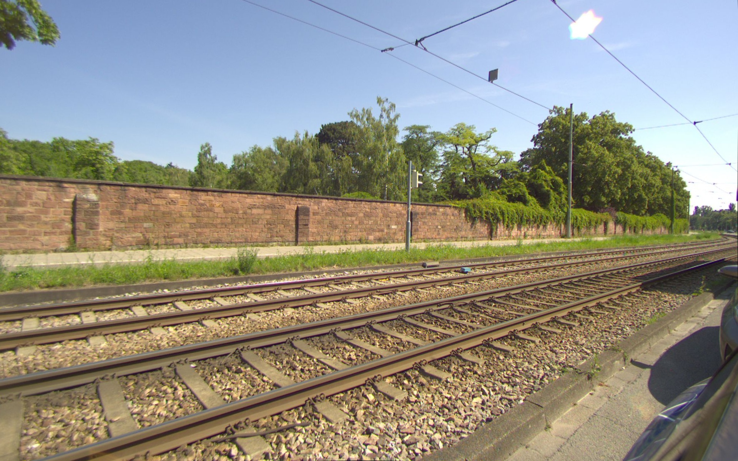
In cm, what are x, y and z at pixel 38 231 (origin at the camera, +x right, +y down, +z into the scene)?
(-907, 13, 1064)

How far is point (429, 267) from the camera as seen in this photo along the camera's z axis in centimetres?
1212

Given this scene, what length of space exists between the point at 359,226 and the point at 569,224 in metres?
25.0

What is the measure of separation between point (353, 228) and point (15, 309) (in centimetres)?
1328

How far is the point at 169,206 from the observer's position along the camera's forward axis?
12.8m

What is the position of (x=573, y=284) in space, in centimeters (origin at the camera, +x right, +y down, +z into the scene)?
(538, 144, 979)

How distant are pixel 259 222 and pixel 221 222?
146cm

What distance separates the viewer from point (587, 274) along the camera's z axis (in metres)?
10.9

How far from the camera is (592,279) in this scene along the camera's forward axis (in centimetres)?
1048

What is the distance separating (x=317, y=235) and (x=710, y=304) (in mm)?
12698

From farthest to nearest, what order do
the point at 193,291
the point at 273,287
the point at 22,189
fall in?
the point at 22,189
the point at 273,287
the point at 193,291

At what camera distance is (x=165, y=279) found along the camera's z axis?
7412 mm

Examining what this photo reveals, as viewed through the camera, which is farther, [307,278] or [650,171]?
[650,171]

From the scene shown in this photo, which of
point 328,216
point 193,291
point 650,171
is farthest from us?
point 650,171

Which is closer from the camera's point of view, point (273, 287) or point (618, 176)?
point (273, 287)

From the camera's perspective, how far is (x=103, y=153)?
62.3m

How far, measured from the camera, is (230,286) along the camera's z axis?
788 cm

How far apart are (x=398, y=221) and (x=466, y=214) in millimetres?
6003

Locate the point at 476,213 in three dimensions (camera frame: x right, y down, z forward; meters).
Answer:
(7.01, -0.79, 23.88)

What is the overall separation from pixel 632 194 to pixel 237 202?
70.2 metres

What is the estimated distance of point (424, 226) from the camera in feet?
69.2

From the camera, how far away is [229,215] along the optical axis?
14059 mm

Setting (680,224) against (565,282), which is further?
(680,224)
